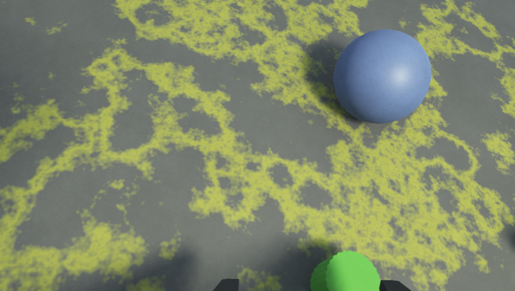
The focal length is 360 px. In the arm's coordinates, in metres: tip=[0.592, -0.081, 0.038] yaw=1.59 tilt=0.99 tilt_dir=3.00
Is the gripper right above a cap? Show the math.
Cap: at (345, 274)
Where the gripper would land if lowered vertically: below the image
Error right in the image ≈ 0.027 m
Error up in the image ≈ 0.009 m
Image right, in the arm's axes = (cos(yaw), sin(yaw)) = (cos(1.59), sin(1.59)) = (-0.019, 1.000)
Image up, in the arm's axes = (-sin(yaw), cos(yaw)) = (-1.000, -0.019)
Move = error right · image right + error up · image up = 0.027 · (-0.019, 1.000) + 0.009 · (-1.000, -0.019) = (-0.010, 0.027) m
New position = tip + move = (0.592, -0.081) + (-0.010, 0.027) = (0.582, -0.054) m
Distance to move = √((-0.010)² + 0.027²) = 0.029 m
Lined up (within 0.02 m)? 0.029 ≥ 0.02, so no
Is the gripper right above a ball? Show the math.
Ball: at (382, 76)
Where the gripper would land if lowered vertically: below the image
Error right in the image ≈ 0.048 m
Error up in the image ≈ 0.108 m
Image right, in the arm's axes = (cos(yaw), sin(yaw)) = (cos(1.59), sin(1.59)) = (-0.019, 1.000)
Image up, in the arm's axes = (-sin(yaw), cos(yaw)) = (-1.000, -0.019)
Move = error right · image right + error up · image up = 0.048 · (-0.019, 1.000) + 0.108 · (-1.000, -0.019) = (-0.109, 0.046) m
New position = tip + move = (0.592, -0.081) + (-0.109, 0.046) = (0.483, -0.035) m
Distance to move = √((-0.109)² + 0.046²) = 0.118 m
Lined up (within 0.02 m)? 0.118 ≥ 0.02, so no
